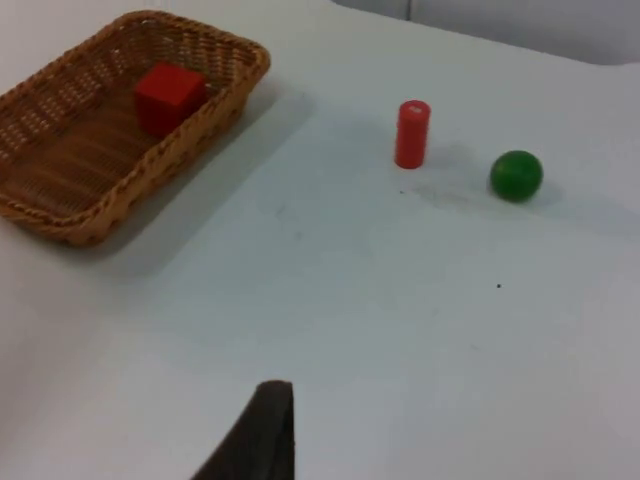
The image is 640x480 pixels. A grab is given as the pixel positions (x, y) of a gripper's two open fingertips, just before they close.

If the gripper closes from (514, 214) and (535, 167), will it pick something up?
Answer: Yes

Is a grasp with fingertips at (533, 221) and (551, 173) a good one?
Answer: No

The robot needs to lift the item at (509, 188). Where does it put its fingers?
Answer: [[471, 185], [554, 185]]

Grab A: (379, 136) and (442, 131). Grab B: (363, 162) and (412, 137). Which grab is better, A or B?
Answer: A

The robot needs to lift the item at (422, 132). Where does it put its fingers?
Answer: [[385, 135], [439, 138]]

